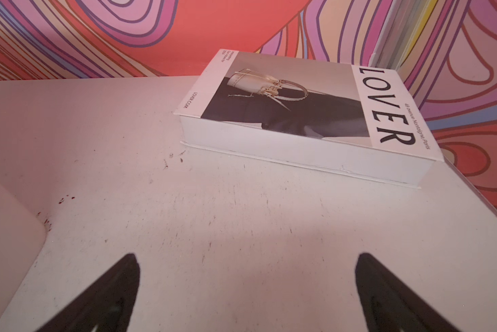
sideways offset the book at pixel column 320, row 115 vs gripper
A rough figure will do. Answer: 8 centimetres right
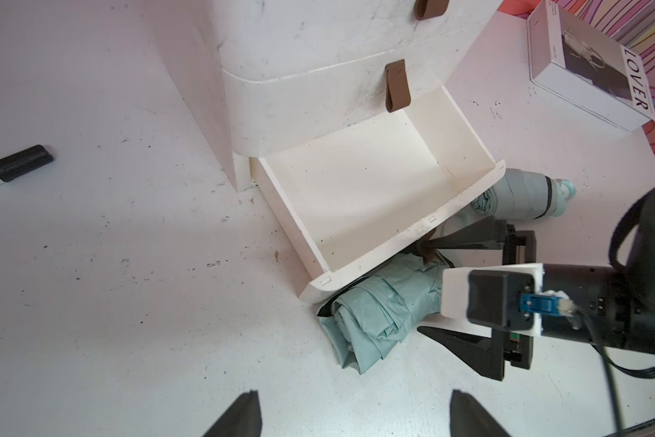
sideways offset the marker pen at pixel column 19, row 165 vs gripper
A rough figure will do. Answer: 28 centimetres left
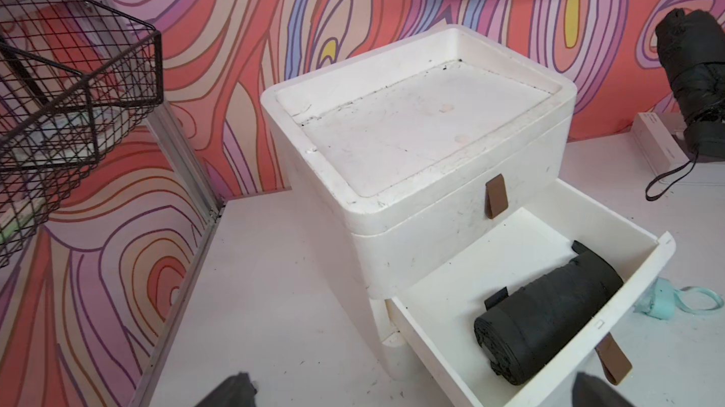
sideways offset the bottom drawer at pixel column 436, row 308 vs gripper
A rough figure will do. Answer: 3 centimetres right
